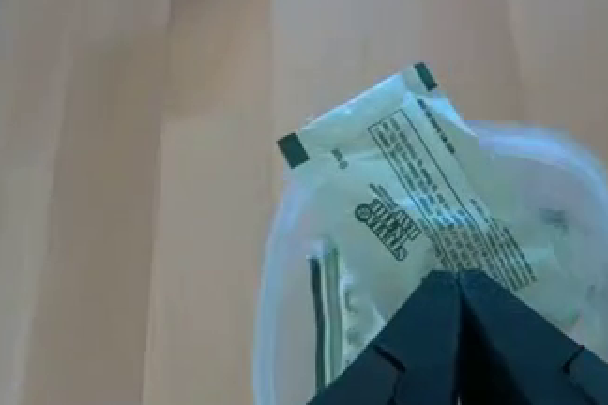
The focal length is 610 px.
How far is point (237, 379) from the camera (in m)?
0.198
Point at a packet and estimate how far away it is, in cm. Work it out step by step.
Location: (421, 212)
Edges: (348, 267), (507, 187)
Size in pixels = √((507 − 348)² + (267 − 187)²) = 178 px
True size ≈ 3.5 cm
Depth = focal length × true size ÷ size in pixels = 610 × 3.5 ÷ 178 = 12.0 cm
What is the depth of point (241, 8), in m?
0.258
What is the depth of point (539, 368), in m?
0.068
